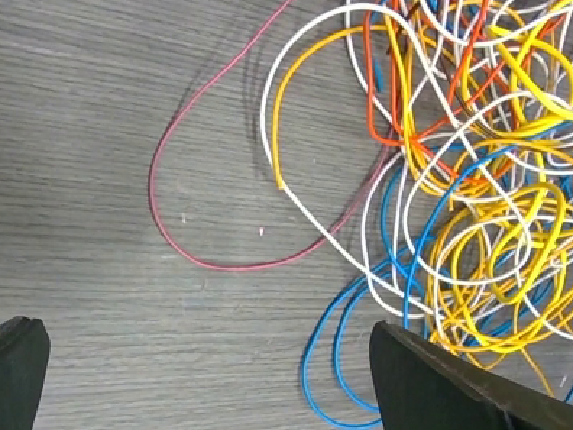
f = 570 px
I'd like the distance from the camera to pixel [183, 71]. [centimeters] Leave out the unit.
20.2
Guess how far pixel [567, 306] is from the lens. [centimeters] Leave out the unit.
34.5
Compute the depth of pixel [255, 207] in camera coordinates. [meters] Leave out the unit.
0.228
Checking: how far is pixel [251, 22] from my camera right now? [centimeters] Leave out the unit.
21.3
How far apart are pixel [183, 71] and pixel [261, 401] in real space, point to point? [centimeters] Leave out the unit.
14.4
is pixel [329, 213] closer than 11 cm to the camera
no
